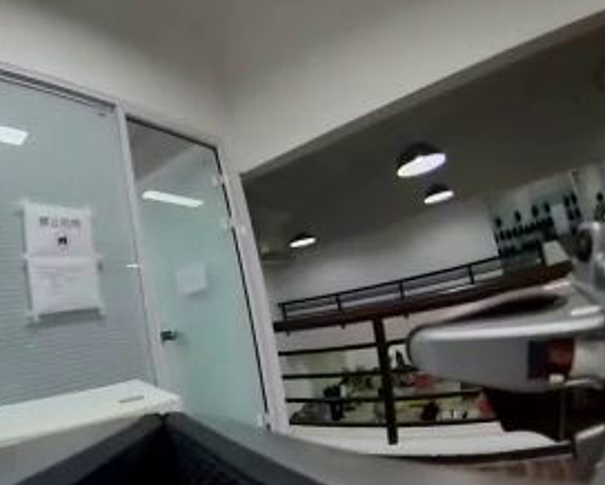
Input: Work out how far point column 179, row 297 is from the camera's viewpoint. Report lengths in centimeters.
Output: 169.6
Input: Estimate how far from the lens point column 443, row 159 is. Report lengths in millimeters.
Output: 3488
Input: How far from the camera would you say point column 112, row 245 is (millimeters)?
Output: 1294
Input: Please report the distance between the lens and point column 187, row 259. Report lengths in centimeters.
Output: 182.9
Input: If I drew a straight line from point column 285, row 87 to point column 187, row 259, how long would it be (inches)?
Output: 56.2
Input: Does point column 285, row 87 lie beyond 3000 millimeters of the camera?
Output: nope
